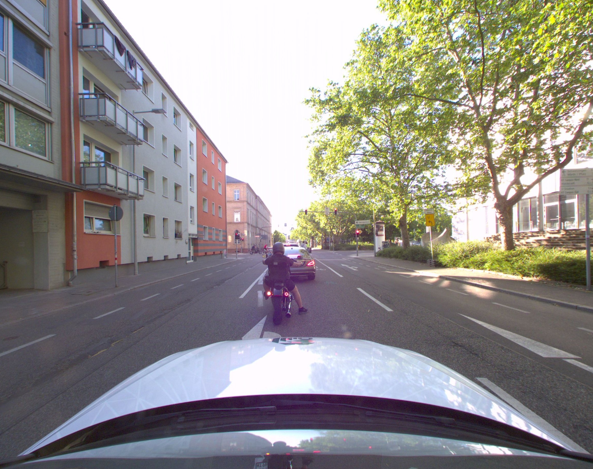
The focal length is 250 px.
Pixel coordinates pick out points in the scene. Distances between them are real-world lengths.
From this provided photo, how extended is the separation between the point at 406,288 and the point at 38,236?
1303cm

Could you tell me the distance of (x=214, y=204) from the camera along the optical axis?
88.6 feet

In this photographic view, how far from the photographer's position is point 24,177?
7.11 meters

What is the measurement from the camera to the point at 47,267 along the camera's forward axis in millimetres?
8553

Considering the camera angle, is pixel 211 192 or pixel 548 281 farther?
pixel 211 192

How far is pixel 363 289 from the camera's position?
8228 mm

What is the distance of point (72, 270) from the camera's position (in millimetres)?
9454

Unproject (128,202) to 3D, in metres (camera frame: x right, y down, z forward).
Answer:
(-8.79, -1.62, 12.70)

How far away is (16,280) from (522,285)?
17.8 metres

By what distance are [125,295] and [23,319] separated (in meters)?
2.63

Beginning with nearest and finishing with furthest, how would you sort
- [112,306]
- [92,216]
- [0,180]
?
[112,306] → [0,180] → [92,216]

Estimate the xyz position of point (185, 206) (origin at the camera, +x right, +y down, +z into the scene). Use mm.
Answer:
(-8910, -2219, 19612)

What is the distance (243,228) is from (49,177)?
133 ft

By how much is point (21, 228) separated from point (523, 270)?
743 inches

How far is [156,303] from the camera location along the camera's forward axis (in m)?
6.84

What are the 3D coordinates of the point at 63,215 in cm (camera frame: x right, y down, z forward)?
(-886, -71, 915)

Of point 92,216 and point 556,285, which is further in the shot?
point 92,216

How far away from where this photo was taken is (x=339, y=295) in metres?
7.29

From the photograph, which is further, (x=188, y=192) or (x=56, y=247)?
(x=188, y=192)

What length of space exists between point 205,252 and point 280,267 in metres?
20.7

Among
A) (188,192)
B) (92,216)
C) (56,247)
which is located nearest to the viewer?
(56,247)

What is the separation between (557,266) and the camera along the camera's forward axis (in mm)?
8539

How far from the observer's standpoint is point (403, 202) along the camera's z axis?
2118 cm
